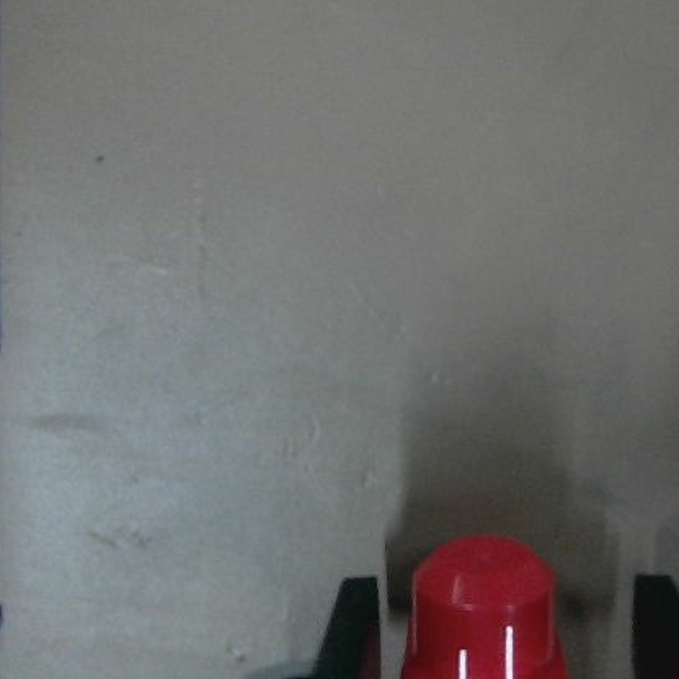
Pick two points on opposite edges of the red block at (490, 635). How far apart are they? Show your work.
Real size: about 2.7 cm
Opposite edges: (408, 635), (555, 635)
Apparent size = 555 - 408 = 147 px
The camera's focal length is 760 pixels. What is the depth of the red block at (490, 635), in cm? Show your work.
Depth = focal length * real size / apparent size = 760 * 2.7 / 147 = 14.0 cm
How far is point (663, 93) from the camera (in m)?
0.14
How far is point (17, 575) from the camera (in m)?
0.16
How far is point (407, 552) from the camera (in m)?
0.16
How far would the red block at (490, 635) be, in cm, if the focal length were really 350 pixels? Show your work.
Depth = focal length * real size / apparent size = 350 * 2.7 / 147 = 6.4 cm
